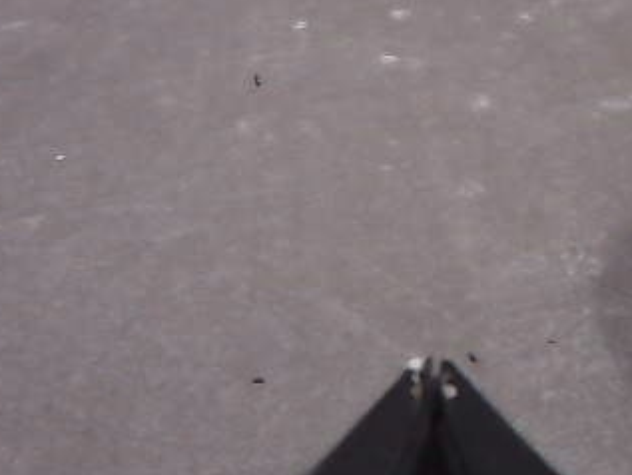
Input: Give the 3D distance separating the spot at column 617, row 60 and the spot at column 389, row 120.
Output: 14.2 centimetres.
Input: distance from camera to the spot at column 389, row 120?
Output: 46.3 centimetres.
Input: How far away does the spot at column 617, row 60 sit from the point where this was shot?
Output: 49.4 centimetres.
Input: Of the spot at column 108, row 406 and the spot at column 92, row 130, which has the smaller depth?
Output: The spot at column 108, row 406.
Input: Distance of the spot at column 423, row 22 from the lens?
Output: 57.0 centimetres.
Input: How far from the spot at column 92, row 130 is the spot at column 108, row 406?
Output: 20.9 centimetres.
